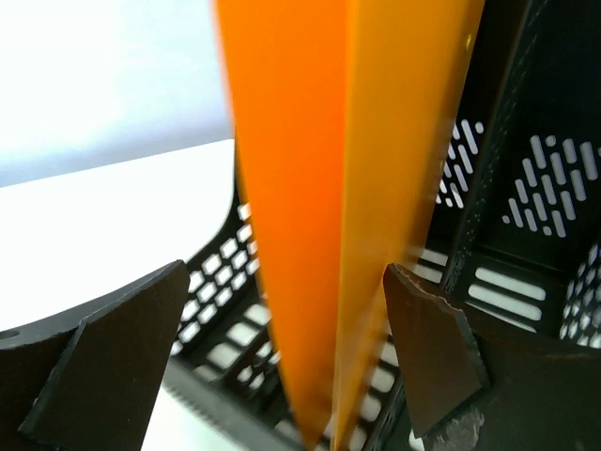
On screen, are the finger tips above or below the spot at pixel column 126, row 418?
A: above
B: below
A
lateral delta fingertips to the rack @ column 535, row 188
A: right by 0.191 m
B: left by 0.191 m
A
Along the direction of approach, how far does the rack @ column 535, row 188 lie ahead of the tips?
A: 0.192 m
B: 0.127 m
B
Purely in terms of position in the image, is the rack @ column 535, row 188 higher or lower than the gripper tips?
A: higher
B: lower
A
